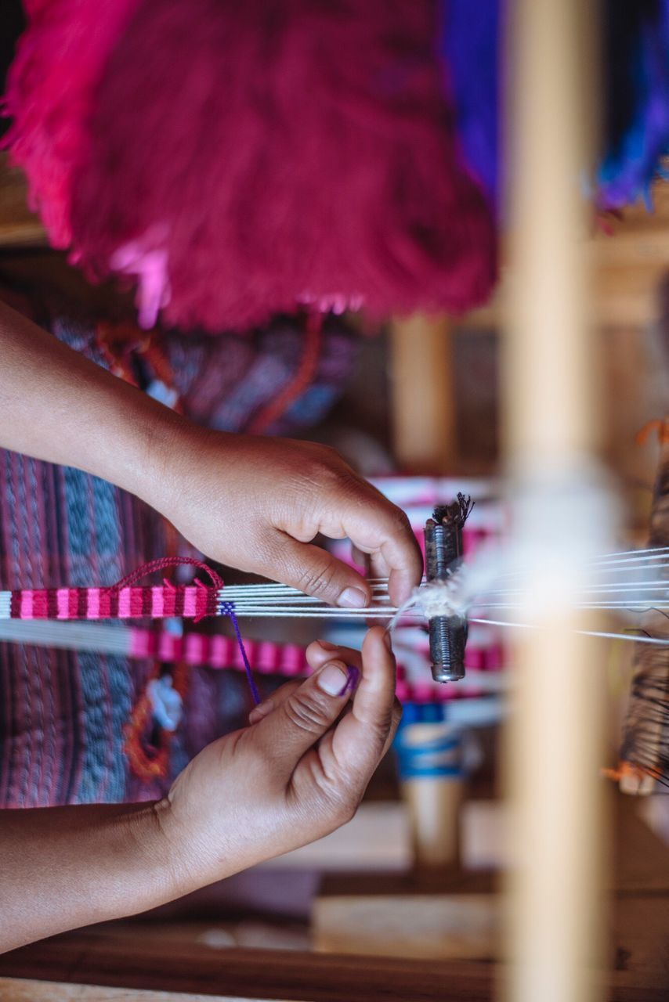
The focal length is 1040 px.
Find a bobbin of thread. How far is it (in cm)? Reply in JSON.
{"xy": [439, 570], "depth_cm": 49.0}
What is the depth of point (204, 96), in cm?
73.4
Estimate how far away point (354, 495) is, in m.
0.504
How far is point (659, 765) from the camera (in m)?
0.560
